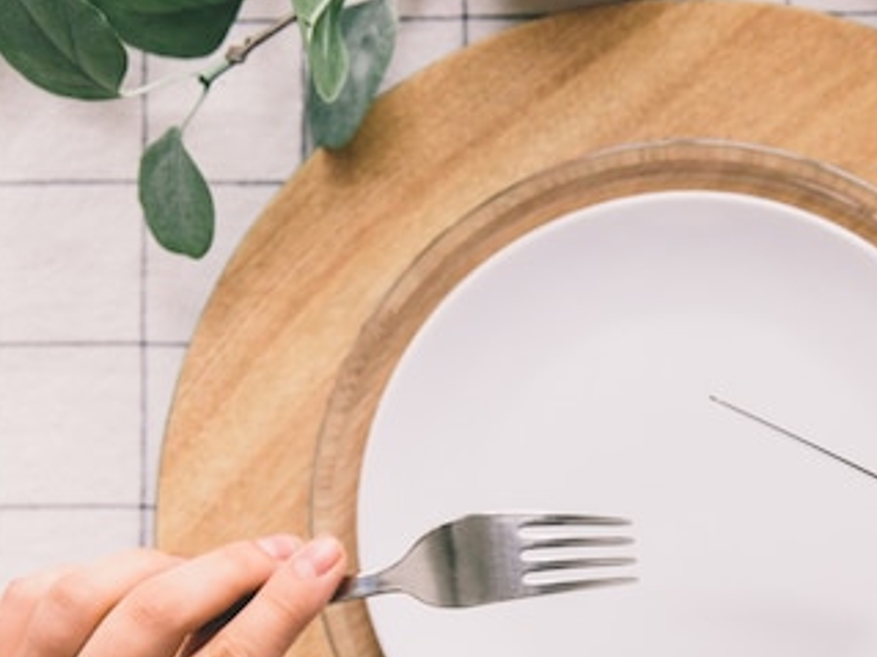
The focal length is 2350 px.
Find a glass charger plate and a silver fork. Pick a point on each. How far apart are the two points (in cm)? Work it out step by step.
Glass charger plate: pixel (738, 523), depth ≈ 70.6 cm
Silver fork: pixel (504, 559), depth ≈ 68.3 cm
Gap in the image plane ≈ 6.9 cm
Depth gap = 70.6 − 68.3 = 2.3 cm
Total distance = √(gap in the image plane² + depth gap²) = √(6.9² + 2.3²) = 7.3 cm
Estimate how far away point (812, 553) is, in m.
0.705
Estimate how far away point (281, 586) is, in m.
0.649
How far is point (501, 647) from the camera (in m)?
0.707
